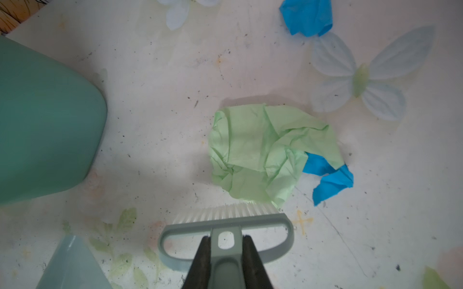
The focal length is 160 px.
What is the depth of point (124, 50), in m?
0.25
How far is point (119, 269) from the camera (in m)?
0.26
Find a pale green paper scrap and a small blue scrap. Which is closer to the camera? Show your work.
Pale green paper scrap: at (261, 137), depth ~ 19.5 cm
Small blue scrap: at (307, 16), depth ~ 17.3 cm
Compare the depths: 17.3 < 19.5
Answer: small blue scrap
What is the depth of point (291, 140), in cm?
17.8
